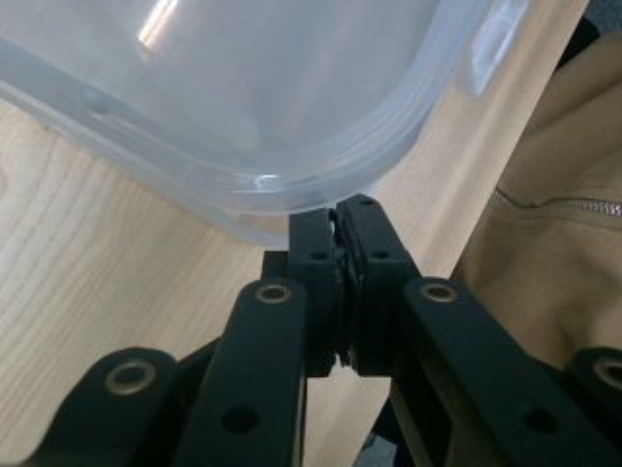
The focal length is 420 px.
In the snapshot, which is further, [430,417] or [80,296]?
[80,296]

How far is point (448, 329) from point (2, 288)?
0.781ft

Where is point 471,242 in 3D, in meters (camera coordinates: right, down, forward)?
(0.118, 0.006, 0.316)

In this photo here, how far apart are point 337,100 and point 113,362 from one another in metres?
0.227

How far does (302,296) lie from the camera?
7.6cm

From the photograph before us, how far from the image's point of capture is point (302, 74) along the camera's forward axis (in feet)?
0.841

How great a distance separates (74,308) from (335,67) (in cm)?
20.4

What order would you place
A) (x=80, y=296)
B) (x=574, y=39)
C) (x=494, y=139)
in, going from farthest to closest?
(x=574, y=39) → (x=494, y=139) → (x=80, y=296)

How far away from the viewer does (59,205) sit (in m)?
0.225

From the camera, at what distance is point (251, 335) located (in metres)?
0.066

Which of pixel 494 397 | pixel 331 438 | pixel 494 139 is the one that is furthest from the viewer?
pixel 494 139

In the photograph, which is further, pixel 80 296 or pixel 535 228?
pixel 535 228

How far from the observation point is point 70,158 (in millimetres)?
227

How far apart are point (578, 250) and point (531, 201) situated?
0.058m

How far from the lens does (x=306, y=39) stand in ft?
0.840

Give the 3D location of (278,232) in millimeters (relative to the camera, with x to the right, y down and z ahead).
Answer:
(-19, -1, 247)

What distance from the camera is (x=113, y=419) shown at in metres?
0.052

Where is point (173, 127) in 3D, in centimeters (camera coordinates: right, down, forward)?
(-8.0, -6.1, 24.2)

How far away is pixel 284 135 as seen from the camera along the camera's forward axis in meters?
0.256

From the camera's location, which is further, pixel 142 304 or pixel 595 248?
pixel 595 248

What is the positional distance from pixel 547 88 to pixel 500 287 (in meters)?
0.168

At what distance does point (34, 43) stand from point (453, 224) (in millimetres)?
269

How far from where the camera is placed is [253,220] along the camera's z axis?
24.4cm
